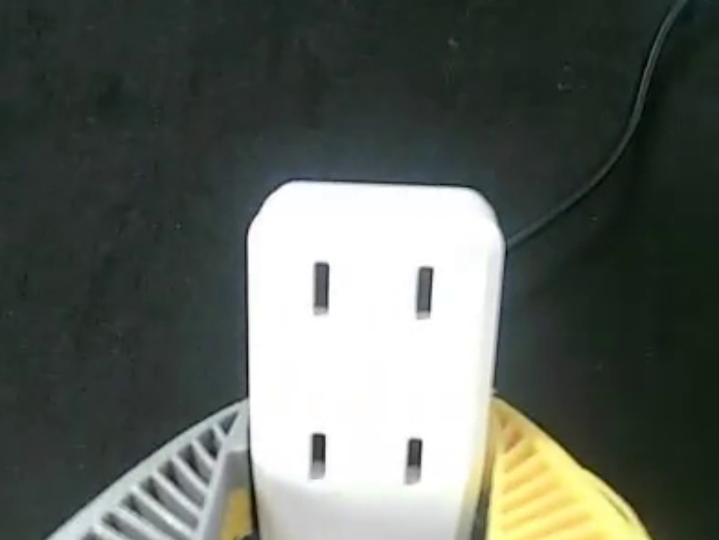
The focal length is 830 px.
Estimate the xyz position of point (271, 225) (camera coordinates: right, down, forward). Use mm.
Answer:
(-11, -6, 104)

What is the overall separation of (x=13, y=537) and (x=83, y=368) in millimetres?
47

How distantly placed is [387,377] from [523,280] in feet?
0.367

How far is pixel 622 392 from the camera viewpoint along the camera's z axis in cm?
20.0

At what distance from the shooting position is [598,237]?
0.696 ft

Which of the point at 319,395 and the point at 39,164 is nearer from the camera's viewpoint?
the point at 319,395

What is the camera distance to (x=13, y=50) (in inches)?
10.32

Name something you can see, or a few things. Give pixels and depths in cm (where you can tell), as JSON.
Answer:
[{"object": "black table", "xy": [2, 101], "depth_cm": 25.7}, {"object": "thin black cable", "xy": [633, 122]}, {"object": "white outlet block", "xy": [377, 359], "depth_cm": 10.7}]

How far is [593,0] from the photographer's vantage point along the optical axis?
231 mm

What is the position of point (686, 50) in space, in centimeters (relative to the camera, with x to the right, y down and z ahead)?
(8.5, -5.7, 22.3)

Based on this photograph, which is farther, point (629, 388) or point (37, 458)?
point (37, 458)

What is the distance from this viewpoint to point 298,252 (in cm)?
10.4

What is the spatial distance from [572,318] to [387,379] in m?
0.111

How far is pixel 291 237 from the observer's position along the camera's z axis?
0.104 metres

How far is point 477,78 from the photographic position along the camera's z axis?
23.1 cm

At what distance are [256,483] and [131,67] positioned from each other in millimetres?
174

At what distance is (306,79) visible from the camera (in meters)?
0.240
